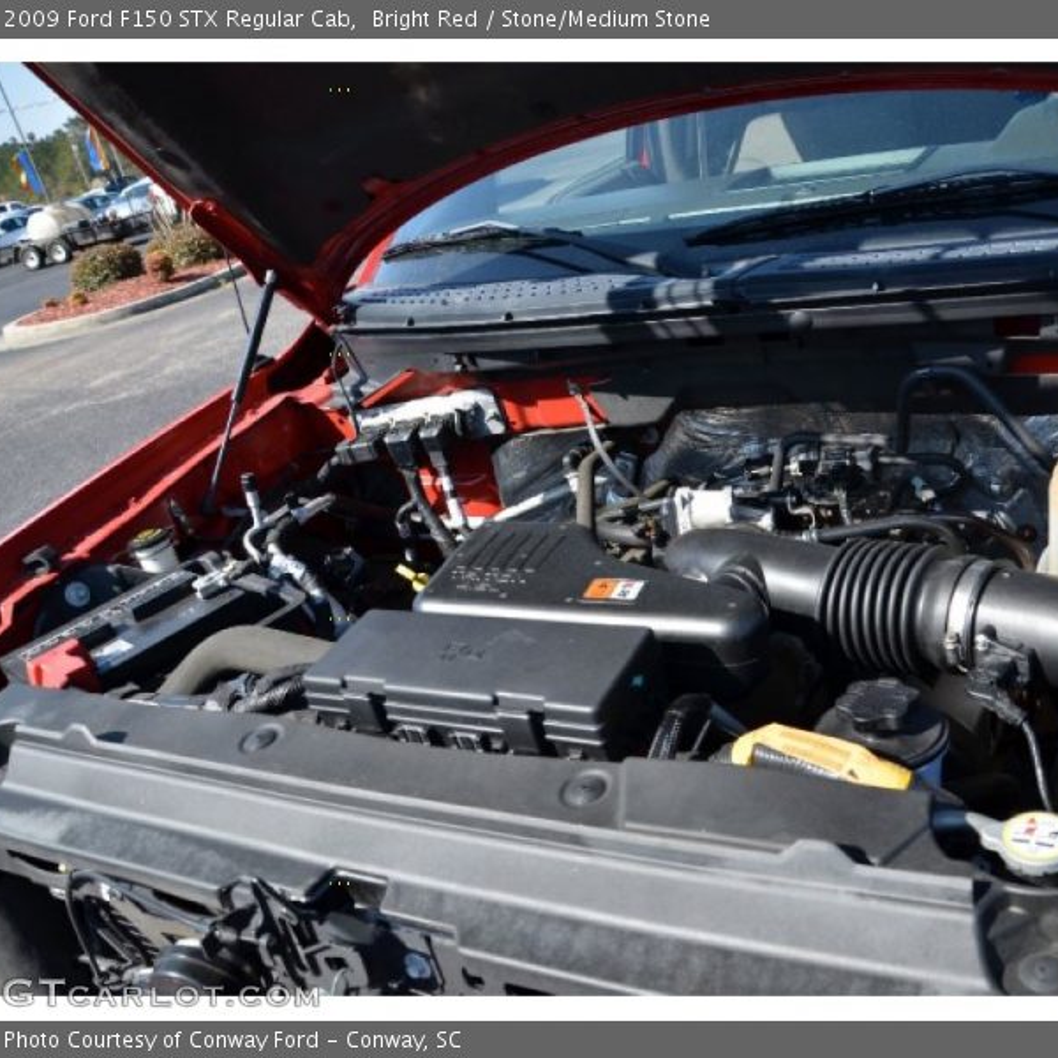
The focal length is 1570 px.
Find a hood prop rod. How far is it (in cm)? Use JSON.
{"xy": [240, 387], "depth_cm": 202.6}
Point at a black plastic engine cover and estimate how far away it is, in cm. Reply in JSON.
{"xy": [605, 600], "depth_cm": 151.8}
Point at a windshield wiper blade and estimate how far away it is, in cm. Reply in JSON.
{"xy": [993, 200], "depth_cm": 175.2}
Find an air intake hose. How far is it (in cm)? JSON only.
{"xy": [921, 603], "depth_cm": 145.4}
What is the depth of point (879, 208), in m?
1.80
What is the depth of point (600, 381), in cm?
196.4
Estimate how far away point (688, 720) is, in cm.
138.9
